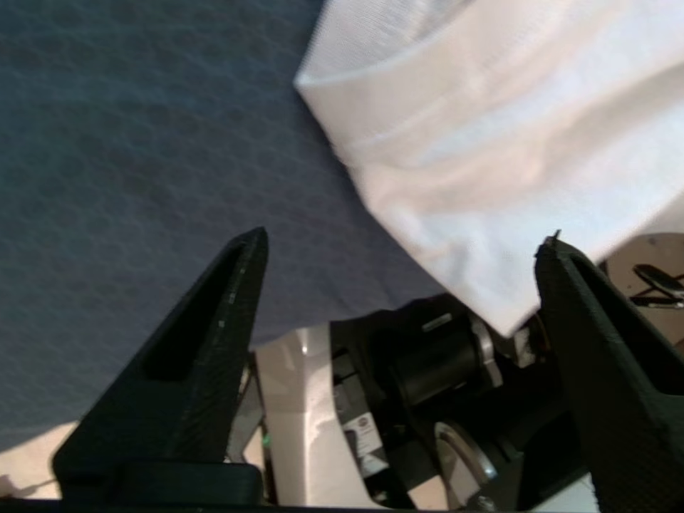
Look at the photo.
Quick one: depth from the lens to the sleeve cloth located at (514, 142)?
About 15.7 cm.

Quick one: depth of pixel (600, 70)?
About 15.4 cm.

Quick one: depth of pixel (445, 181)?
About 15.6 cm.

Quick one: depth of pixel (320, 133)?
About 14.3 cm.

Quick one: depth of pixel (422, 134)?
About 14.6 cm.

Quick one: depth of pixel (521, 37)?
About 13.8 cm.

